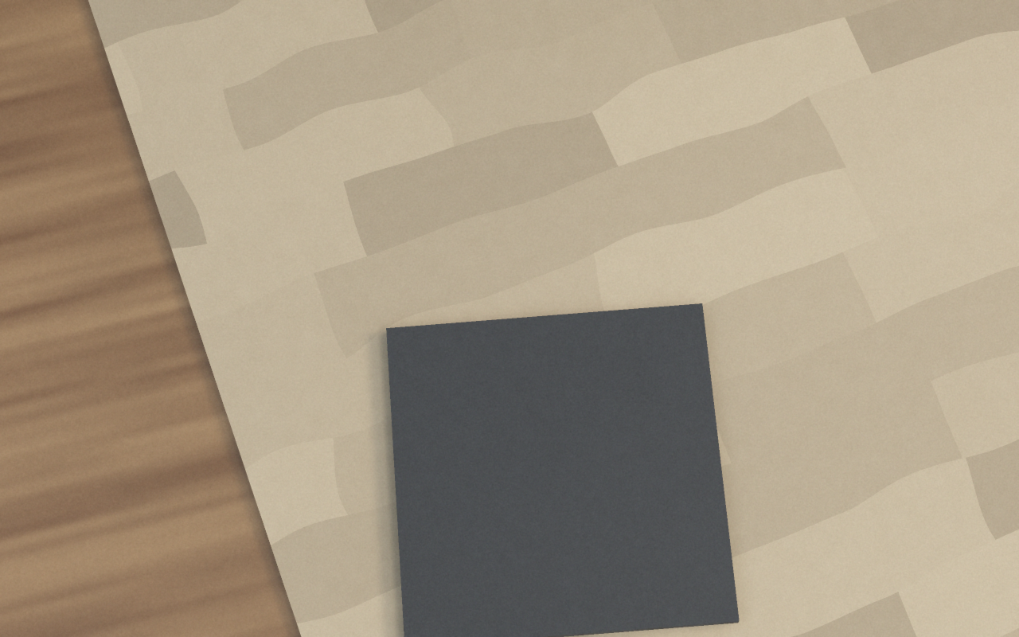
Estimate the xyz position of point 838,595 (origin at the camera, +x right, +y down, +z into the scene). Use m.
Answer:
(0.061, 0.051, 0.325)

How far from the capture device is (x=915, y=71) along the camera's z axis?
0.36m

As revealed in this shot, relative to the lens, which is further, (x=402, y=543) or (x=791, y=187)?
(x=791, y=187)

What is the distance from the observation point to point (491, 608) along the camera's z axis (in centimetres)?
32.3

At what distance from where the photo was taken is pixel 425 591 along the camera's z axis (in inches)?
12.76

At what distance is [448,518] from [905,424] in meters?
0.09

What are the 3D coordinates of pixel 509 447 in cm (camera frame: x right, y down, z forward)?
(0.0, 2.4, 33.2)

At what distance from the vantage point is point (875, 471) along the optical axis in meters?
0.33

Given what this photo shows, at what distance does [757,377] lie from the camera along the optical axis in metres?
0.34

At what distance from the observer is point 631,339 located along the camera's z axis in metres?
0.34

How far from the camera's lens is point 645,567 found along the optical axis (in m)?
0.33

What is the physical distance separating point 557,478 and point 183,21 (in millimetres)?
124

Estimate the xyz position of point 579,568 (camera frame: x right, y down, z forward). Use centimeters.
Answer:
(1.3, 4.6, 32.5)

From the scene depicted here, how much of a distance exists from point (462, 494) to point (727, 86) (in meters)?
0.10

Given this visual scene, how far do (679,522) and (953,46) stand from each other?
11.5 centimetres

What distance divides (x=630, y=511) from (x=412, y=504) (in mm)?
41

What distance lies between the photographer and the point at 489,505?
32.9 cm

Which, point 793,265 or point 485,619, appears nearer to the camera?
point 485,619

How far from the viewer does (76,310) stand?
0.35 meters
